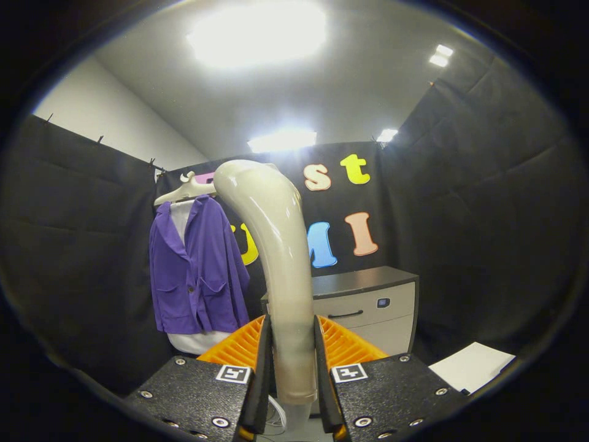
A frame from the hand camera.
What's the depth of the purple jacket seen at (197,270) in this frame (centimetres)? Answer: 61.2
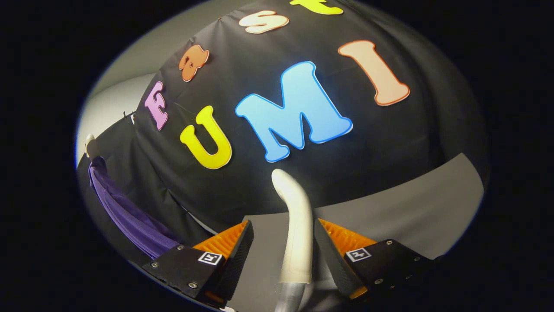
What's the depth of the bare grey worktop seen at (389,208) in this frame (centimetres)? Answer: 15.8
